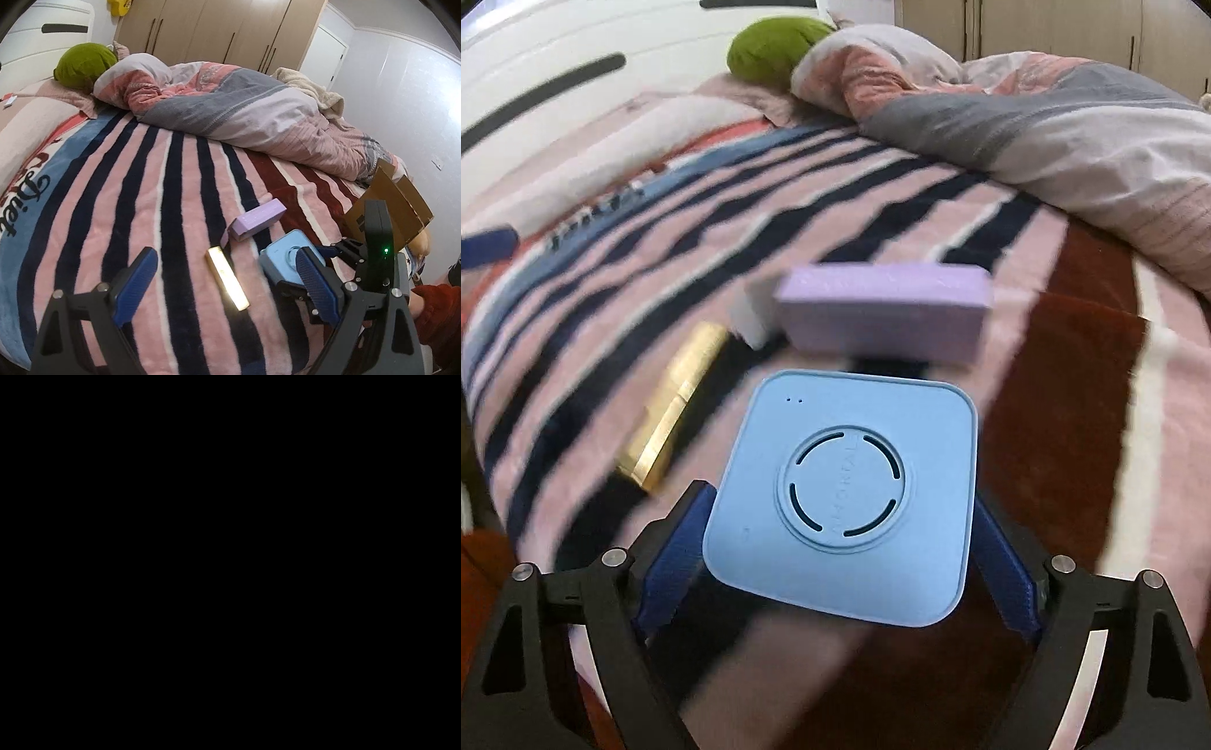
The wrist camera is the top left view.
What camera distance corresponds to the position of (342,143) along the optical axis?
659mm

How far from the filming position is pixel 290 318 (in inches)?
7.20

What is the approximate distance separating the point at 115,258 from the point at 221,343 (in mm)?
154

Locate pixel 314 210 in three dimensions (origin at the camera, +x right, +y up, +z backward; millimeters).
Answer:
(183, -49, -367)

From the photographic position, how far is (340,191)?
0.487m

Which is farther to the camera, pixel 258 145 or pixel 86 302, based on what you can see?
pixel 258 145

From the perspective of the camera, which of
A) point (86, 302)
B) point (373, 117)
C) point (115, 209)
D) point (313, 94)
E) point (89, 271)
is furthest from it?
point (373, 117)

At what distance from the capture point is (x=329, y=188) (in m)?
0.470

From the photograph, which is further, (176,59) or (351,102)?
(351,102)

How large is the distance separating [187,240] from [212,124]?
0.332m

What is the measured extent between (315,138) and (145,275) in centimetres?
54.9

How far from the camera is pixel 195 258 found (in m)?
0.215

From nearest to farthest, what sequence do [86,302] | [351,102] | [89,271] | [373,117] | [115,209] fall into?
[86,302]
[89,271]
[115,209]
[373,117]
[351,102]

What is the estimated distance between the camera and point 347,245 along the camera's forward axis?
23.0cm

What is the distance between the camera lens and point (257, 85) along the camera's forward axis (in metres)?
0.547

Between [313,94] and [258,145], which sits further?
[313,94]

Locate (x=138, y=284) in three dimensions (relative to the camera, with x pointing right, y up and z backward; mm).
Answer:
(-50, -52, -80)

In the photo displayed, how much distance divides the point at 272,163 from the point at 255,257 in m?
0.308

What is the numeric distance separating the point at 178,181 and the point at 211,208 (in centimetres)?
7.9

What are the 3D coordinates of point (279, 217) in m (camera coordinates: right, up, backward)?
(0.079, -0.047, -0.285)

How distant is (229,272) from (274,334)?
0.327ft

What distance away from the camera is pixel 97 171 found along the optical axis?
0.870 ft

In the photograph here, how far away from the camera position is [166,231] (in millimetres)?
233
